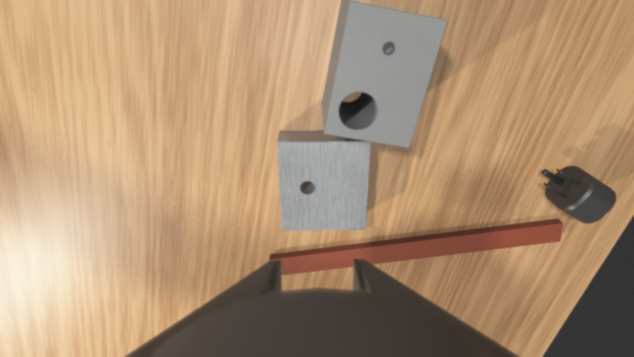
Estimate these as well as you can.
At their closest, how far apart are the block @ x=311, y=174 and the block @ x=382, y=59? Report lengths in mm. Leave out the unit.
12
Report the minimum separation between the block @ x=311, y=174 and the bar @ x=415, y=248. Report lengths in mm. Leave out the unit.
28
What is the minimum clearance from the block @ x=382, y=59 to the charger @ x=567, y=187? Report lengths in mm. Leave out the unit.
119
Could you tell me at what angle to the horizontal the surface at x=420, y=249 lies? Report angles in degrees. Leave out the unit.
0
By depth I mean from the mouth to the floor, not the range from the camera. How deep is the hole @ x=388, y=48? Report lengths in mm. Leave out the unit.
8
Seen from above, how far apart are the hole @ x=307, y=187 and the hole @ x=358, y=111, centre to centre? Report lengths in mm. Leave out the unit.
72
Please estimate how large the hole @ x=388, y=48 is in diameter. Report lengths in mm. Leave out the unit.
7
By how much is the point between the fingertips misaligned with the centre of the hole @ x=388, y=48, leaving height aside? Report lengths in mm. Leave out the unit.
86
